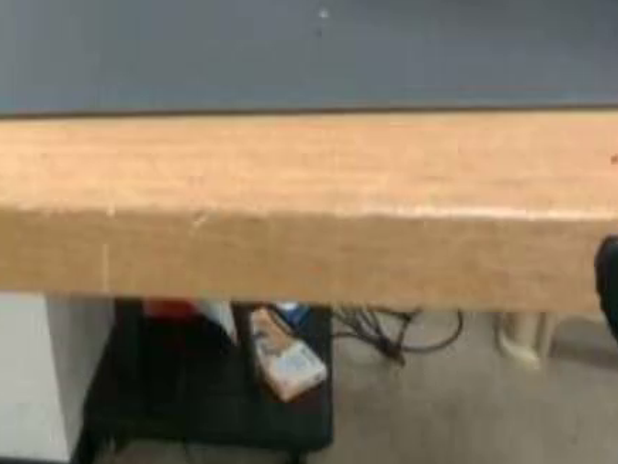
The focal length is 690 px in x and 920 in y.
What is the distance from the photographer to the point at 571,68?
0.24 metres

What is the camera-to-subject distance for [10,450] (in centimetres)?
112.7

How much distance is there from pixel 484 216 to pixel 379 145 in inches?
1.55

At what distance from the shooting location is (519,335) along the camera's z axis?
4.781ft

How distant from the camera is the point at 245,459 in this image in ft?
3.98

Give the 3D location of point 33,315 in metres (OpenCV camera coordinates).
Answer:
(-0.433, 0.100, 1.031)

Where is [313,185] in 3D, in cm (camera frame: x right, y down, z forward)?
(0.1, -1.0, 19.0)

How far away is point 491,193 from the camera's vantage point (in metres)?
0.18

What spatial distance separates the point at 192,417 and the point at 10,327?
0.33m

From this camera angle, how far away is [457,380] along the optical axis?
1.39 metres

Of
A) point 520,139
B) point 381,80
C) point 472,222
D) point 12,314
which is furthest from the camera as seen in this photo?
point 12,314

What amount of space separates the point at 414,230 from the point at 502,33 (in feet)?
0.40

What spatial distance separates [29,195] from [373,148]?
10.0 cm

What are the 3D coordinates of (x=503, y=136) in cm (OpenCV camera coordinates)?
(5.5, -2.1, 21.0)

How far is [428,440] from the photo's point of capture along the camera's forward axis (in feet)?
4.14

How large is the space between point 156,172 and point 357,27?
0.405 feet

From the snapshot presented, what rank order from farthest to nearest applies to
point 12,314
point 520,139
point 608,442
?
1. point 608,442
2. point 12,314
3. point 520,139

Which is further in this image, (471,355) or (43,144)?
(471,355)

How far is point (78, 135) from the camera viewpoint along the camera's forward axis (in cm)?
21.6

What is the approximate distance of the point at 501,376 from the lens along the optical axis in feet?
4.59

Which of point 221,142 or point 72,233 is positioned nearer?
point 72,233

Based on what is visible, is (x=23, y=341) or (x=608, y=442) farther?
(x=608, y=442)
